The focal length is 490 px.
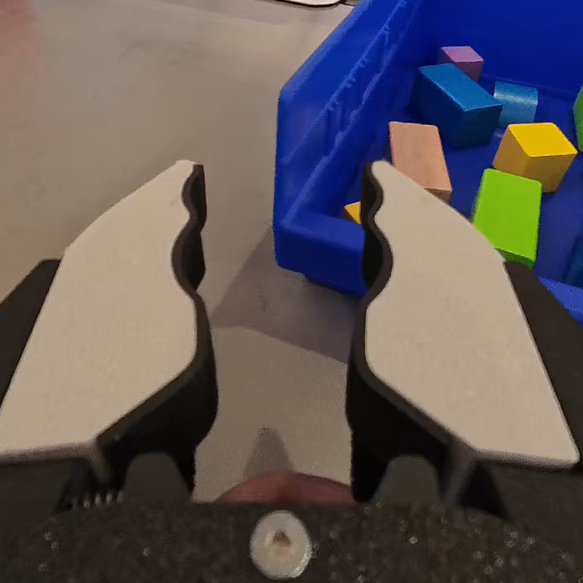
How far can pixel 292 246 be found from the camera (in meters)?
0.203

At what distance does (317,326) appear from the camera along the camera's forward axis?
0.231m

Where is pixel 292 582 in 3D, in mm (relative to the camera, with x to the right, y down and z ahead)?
(0, 27, 53)

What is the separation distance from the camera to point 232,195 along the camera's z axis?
285 mm

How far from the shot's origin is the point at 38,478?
0.207 feet

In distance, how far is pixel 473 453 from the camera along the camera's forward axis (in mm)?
67

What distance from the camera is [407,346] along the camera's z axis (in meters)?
0.078

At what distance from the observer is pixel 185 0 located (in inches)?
18.44

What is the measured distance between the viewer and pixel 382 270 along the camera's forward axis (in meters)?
0.093

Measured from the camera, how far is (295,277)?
24.9 cm
